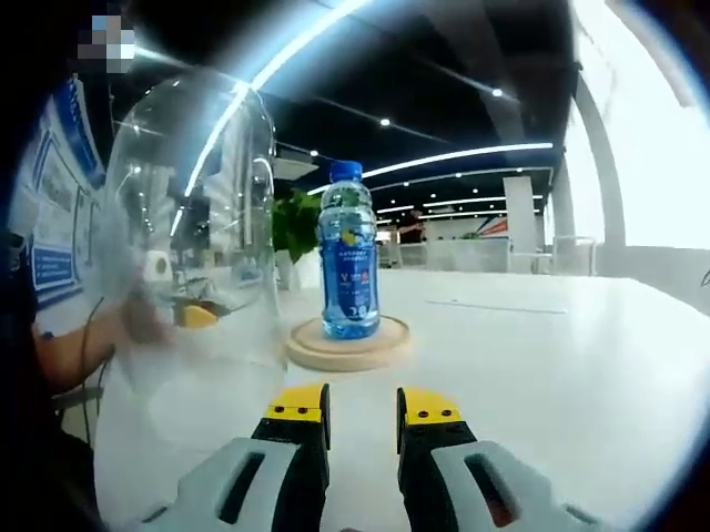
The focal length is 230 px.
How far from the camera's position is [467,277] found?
849mm

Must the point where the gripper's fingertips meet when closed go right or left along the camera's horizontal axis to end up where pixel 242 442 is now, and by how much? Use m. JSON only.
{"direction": "left", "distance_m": 0.050}

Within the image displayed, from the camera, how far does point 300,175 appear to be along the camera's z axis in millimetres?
4178

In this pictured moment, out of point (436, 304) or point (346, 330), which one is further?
point (436, 304)

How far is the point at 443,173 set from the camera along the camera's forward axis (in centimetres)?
428.2

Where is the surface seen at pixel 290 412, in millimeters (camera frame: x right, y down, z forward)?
(-28, 53, 74)

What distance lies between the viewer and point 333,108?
8.277 ft

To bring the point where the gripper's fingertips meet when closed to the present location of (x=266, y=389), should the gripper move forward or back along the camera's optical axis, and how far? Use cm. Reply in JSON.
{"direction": "forward", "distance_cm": 5.2}

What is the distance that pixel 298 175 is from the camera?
13.694 feet

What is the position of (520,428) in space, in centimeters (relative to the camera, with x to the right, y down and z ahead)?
(10.4, 10.4, 10.3)

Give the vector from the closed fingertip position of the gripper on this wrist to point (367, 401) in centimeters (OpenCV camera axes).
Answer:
(-0.8, 4.7, 3.9)

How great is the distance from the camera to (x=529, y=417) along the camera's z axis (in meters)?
0.111

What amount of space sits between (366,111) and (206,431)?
3.407 meters

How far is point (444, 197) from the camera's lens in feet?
16.256

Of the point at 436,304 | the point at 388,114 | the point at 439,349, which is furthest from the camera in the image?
the point at 388,114

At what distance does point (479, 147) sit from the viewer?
3216 mm

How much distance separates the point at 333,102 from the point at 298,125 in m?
0.689

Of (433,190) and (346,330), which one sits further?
(433,190)

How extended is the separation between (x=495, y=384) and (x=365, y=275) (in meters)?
0.175

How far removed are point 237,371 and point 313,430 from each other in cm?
19.1

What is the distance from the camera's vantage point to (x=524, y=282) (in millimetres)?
659

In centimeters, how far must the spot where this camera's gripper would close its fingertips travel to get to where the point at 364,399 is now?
6.5

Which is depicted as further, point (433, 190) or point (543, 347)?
point (433, 190)

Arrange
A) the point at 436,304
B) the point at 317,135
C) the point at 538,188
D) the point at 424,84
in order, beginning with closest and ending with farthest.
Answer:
the point at 436,304, the point at 424,84, the point at 317,135, the point at 538,188

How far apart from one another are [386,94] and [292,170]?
230.1cm

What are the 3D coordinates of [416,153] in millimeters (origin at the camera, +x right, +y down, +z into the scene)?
(921, -2093, 3690)

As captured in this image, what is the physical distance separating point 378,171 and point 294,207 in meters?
3.972
